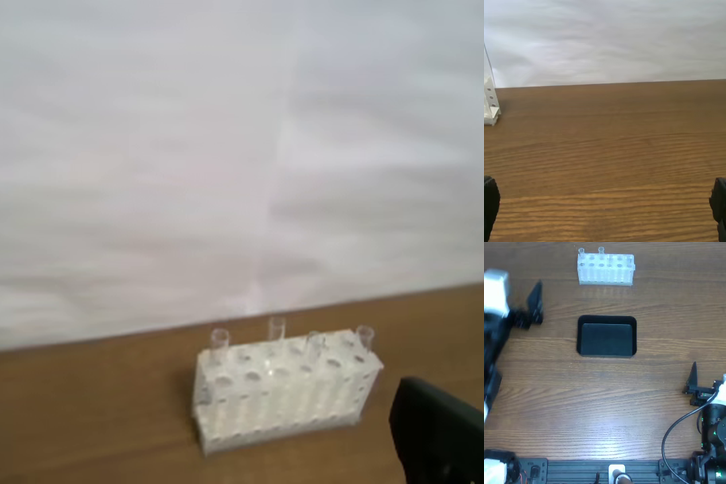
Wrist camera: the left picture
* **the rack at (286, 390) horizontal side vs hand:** Right.
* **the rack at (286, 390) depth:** 414 millimetres.
